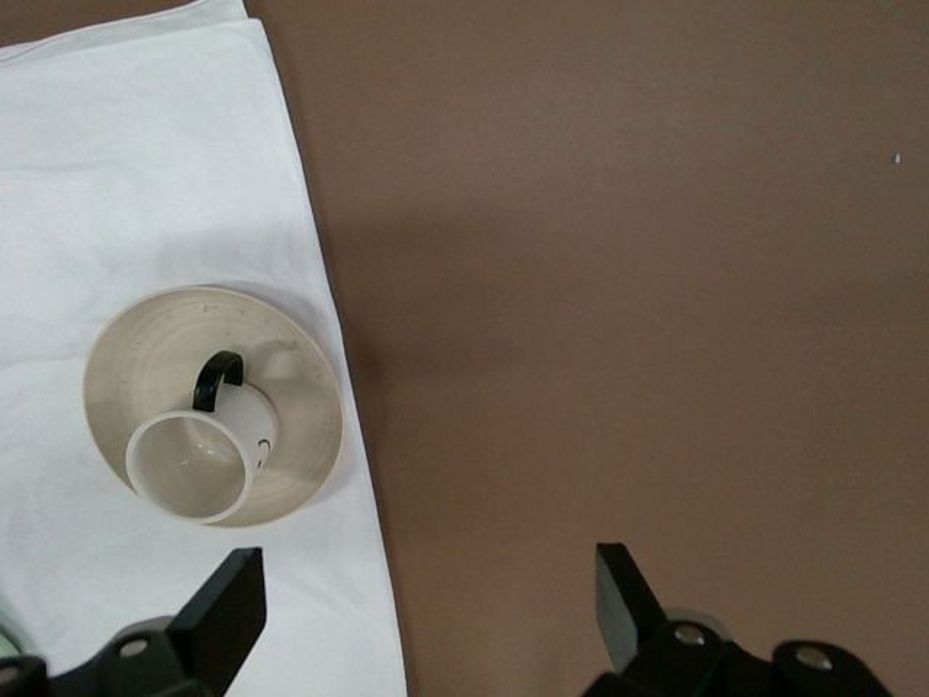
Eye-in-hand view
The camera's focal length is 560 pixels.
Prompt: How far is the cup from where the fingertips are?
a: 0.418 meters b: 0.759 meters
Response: a: 0.418 meters

